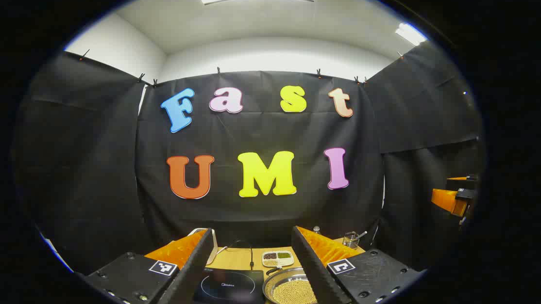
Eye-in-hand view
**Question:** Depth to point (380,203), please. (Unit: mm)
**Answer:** Somewhere near 808 mm.

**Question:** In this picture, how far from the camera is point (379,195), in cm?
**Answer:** 82.1 cm, roughly.

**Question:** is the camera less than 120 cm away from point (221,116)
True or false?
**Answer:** true

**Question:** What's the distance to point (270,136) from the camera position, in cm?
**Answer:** Point (270,136) sits about 91.9 cm away.

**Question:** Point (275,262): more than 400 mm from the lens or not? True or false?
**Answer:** true

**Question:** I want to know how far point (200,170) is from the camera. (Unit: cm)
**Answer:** Close to 83.3 cm.

